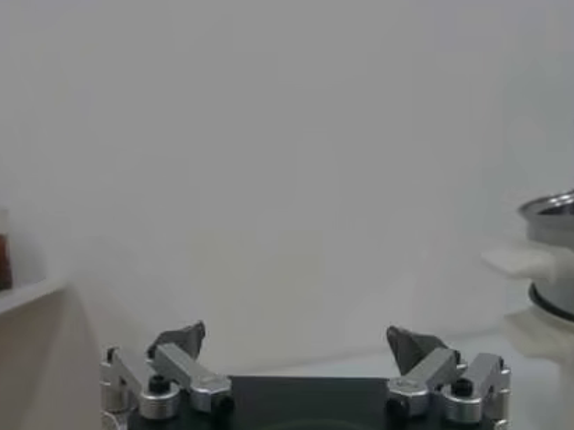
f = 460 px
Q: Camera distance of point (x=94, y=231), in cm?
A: 72.4
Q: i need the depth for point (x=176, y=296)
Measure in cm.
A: 71.9
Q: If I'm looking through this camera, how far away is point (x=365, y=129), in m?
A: 0.682
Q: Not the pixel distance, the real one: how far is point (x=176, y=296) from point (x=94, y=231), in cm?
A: 16.8
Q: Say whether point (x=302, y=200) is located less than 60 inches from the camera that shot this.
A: yes
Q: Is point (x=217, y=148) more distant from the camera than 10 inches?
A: yes
